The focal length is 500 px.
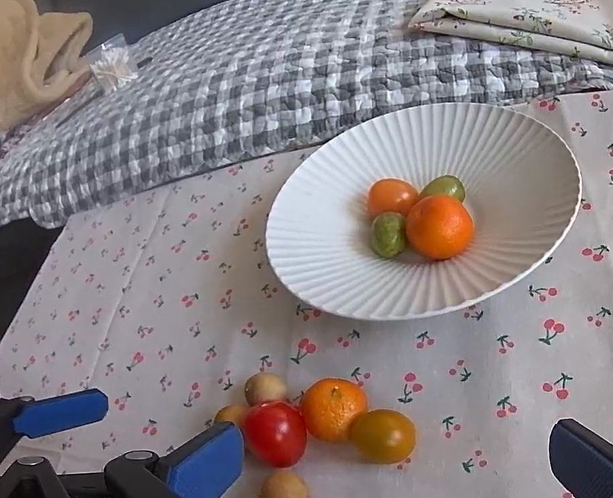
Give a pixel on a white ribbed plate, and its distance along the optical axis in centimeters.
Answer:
[330, 272], 32.4 centimeters

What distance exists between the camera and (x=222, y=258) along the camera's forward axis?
1.391 feet

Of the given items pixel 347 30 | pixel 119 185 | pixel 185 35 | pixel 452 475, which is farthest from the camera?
pixel 185 35

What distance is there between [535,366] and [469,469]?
0.07 metres

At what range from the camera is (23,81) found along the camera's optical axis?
923mm

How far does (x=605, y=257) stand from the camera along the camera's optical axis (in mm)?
278

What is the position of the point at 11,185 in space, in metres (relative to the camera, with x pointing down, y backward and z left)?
(-0.113, -0.703, 0.481)

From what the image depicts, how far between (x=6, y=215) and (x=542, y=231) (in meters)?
0.75

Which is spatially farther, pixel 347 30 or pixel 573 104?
pixel 347 30

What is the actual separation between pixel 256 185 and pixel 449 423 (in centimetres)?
30.5

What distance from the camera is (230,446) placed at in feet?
0.39

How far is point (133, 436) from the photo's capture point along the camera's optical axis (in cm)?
33.2

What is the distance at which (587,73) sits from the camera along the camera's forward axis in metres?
0.37

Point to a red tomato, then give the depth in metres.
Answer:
[273, 432], 0.255 metres

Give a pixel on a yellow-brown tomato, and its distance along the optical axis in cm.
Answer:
(384, 436), 23.6 cm

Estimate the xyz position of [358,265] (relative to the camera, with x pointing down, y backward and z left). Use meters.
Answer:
(0.011, -0.332, -0.035)

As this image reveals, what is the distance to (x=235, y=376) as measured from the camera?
32.9cm

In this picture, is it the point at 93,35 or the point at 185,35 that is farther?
the point at 93,35

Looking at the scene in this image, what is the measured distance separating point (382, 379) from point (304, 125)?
28.6 centimetres

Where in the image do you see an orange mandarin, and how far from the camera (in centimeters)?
[334,408], 25.4 centimeters

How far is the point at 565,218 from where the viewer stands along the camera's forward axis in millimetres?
260
